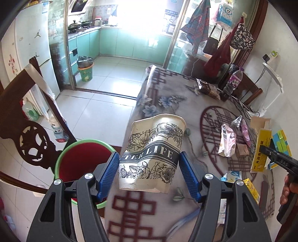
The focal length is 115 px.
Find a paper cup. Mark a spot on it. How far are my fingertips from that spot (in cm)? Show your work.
Where the fingertips would meet: at (149, 155), depth ≈ 13.1 cm
Paper cup: at (154, 152), depth ≈ 10.0 cm
Forward = object depth − fingertip depth = 10.0 − 13.1 = -3.1 cm
Right of the fingertips ≈ 0.5 cm
Down from the fingertips ≈ -1.0 cm
Distance = √(forward² + right² + down²) = √((-3.1)² + 0.5² + (-1.0)²) = 3.3 cm
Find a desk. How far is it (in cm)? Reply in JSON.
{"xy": [154, 104], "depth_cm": 42.5}
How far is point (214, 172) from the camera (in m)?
0.306
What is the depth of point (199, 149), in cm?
35.0
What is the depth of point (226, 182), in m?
0.068
